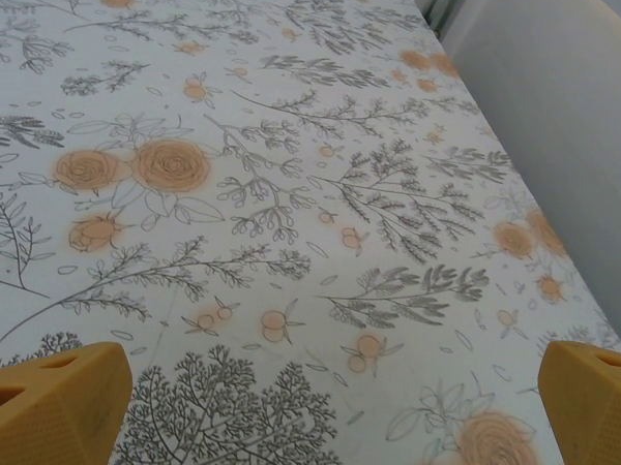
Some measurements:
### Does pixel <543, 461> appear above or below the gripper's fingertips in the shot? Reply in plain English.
In the shot, pixel <543, 461> is below the gripper's fingertips.

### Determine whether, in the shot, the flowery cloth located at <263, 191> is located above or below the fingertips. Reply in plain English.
The flowery cloth located at <263, 191> appears above the fingertips in the shot.

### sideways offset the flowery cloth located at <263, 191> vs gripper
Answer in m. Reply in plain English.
Measured left/right from the fingertips, the flowery cloth located at <263, 191> sits 0.040 m to the left.

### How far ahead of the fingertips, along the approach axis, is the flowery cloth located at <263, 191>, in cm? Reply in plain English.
Counting only the direction the gripper points, the flowery cloth located at <263, 191> is ahead of the jaw tips by 14.6 cm.

